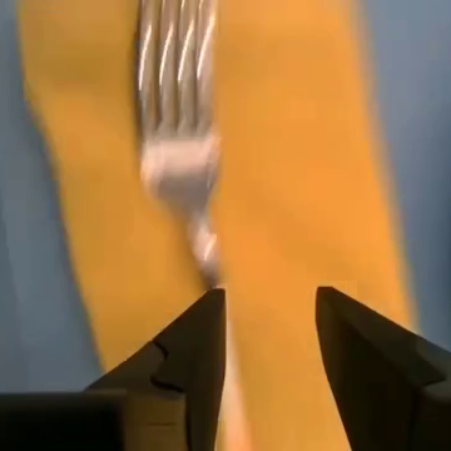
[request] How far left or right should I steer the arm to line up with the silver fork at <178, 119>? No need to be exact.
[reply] Left: 3 centimeters.
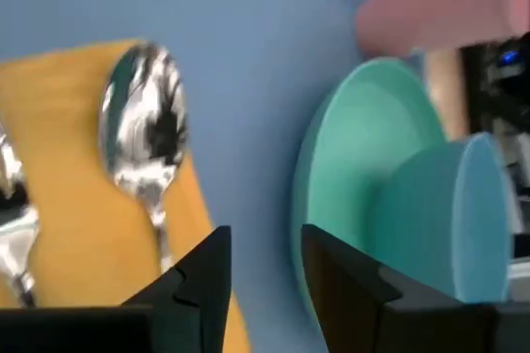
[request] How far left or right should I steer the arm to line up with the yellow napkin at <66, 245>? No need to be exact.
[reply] Left: 8 centimeters.
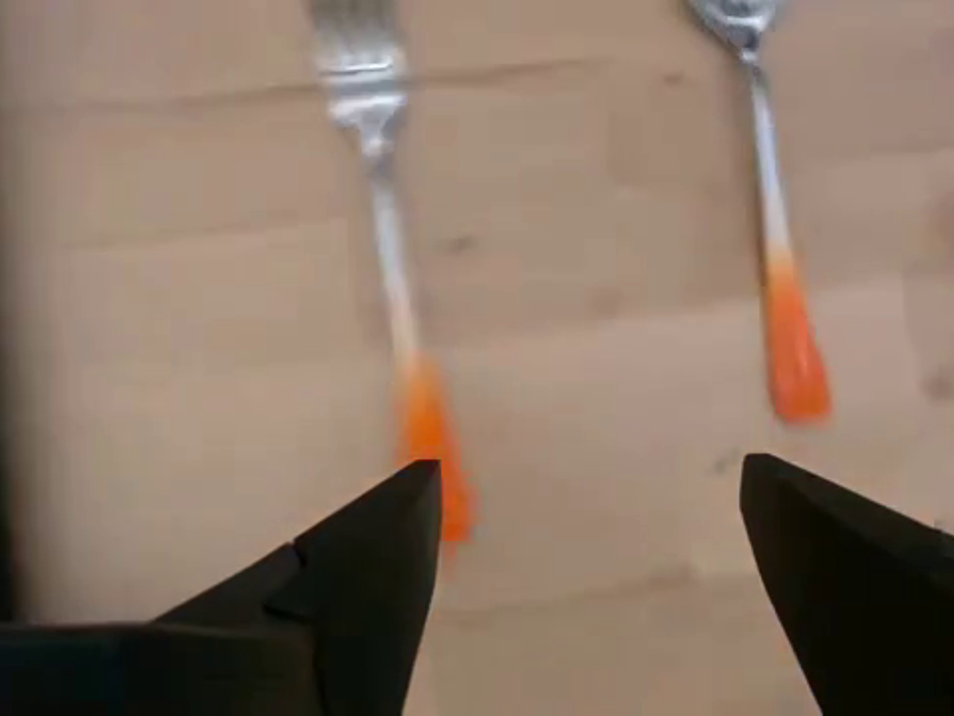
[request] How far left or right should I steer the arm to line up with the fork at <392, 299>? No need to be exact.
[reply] Left: 6 centimeters.
